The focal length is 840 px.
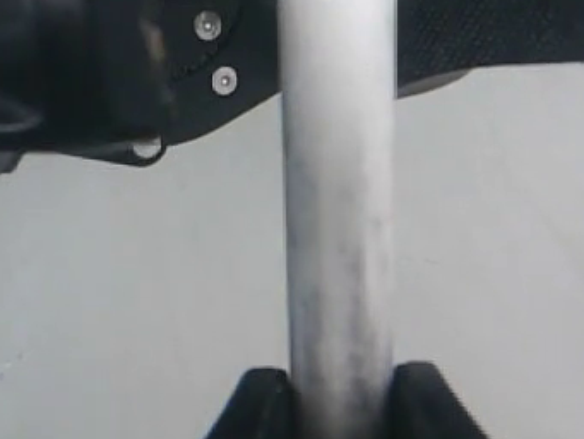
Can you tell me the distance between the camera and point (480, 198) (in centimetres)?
51.8

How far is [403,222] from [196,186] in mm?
186

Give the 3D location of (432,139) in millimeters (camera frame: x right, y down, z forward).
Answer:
(98, -56, 584)

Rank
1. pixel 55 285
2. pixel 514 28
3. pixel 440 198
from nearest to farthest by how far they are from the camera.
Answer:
pixel 514 28 → pixel 440 198 → pixel 55 285

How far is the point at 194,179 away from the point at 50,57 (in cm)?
51.1

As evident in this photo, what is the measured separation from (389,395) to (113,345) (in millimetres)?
441

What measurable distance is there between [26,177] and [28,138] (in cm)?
62.4

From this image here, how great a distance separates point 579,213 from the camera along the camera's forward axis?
1.571 feet

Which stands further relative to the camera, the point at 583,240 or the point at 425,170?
the point at 425,170

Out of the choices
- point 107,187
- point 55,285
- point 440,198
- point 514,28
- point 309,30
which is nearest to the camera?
point 309,30

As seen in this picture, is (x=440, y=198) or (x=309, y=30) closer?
(x=309, y=30)

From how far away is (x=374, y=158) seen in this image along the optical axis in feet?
0.32

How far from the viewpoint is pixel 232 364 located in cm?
47.9

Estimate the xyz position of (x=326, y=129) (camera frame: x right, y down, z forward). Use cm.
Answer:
(0.4, -1.0, 9.4)

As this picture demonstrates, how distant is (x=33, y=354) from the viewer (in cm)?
54.7

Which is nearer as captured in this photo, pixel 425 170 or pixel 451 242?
pixel 451 242

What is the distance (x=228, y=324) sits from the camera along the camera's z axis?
505mm

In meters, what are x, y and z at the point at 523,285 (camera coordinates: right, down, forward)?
(0.124, 0.035, 0.451)

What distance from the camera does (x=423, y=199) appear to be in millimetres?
535

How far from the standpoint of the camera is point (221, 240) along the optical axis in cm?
57.3

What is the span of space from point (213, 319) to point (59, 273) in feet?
0.50

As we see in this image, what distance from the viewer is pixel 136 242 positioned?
60.8 centimetres

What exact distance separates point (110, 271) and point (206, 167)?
0.12 m
